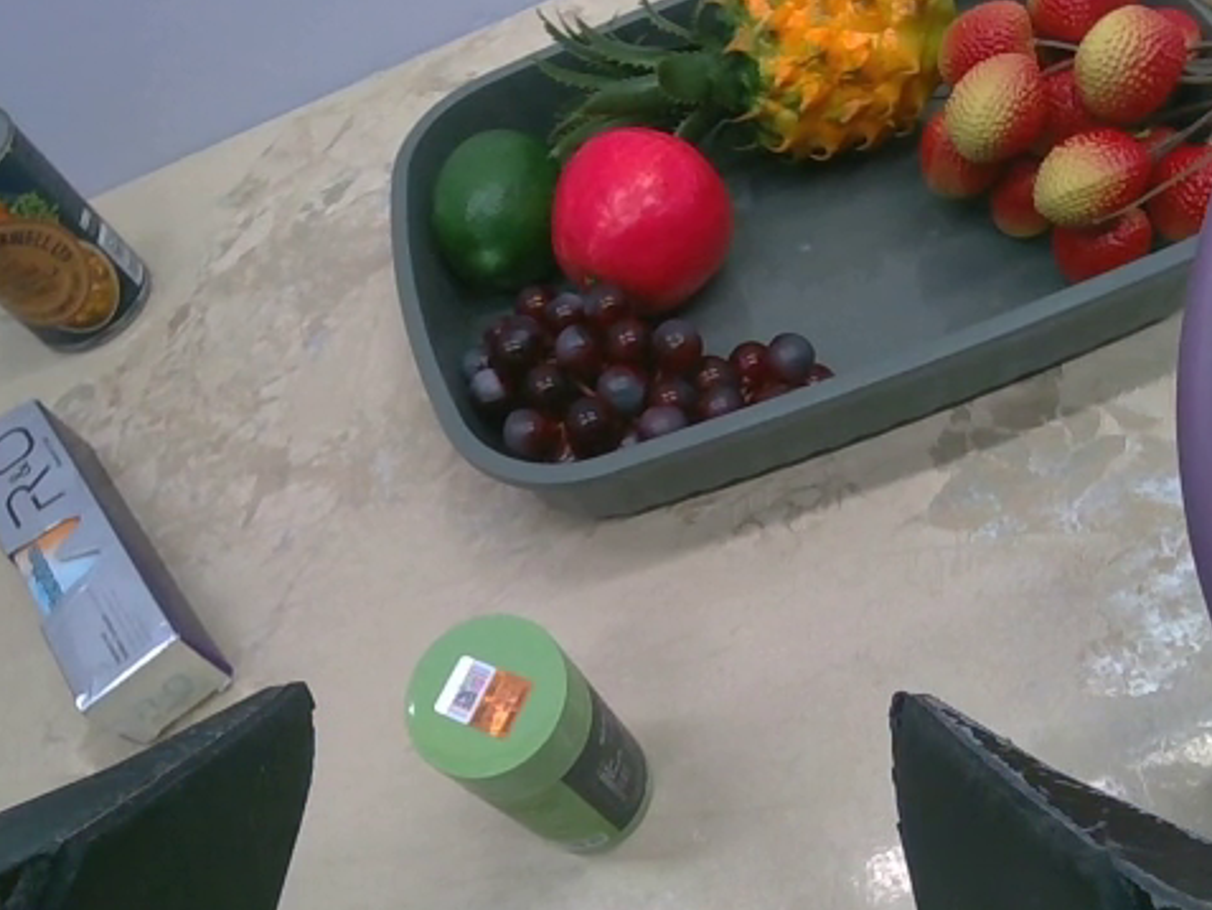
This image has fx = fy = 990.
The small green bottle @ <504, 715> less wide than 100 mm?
yes

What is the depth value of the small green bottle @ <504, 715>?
approx. 0.276 m

